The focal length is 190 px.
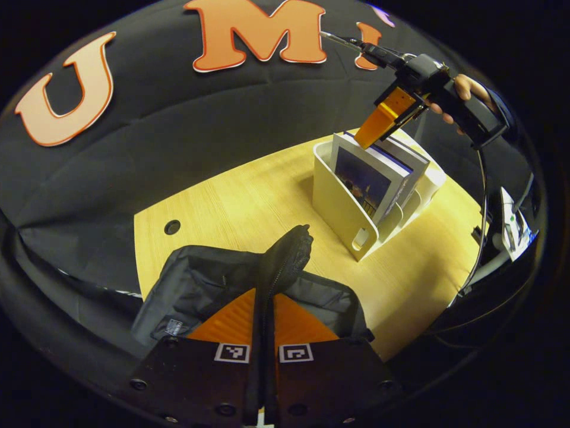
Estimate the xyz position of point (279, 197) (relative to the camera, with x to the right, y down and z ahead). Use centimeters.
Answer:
(-1.5, -5.1, 51.9)

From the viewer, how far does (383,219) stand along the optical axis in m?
0.345

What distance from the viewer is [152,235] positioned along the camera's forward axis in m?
0.447

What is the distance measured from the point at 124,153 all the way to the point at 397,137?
718mm

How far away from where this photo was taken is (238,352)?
0.059 m

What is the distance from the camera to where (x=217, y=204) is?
1.673ft

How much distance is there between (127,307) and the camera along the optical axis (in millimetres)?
462

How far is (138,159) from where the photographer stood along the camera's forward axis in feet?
1.150

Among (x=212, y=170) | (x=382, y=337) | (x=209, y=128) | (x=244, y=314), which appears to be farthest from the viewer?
(x=212, y=170)

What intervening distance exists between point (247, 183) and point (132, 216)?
412 mm

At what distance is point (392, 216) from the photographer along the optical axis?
35.2 cm

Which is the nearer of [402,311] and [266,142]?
[402,311]

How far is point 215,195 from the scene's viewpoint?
0.528m

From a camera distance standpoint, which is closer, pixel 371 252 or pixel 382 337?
pixel 382 337

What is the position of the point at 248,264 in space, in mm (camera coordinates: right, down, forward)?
(-69, 111, 351)

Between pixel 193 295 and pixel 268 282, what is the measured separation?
0.262m

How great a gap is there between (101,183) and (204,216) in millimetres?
327

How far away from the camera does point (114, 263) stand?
0.504 metres

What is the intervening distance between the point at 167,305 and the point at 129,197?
15.11 inches

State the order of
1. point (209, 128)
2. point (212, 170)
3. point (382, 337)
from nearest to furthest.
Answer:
1. point (382, 337)
2. point (209, 128)
3. point (212, 170)

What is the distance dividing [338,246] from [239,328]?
0.377 meters

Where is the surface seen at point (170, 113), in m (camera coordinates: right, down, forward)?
(-0.240, -0.255, 0.305)

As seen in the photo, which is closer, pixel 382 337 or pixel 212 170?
pixel 382 337
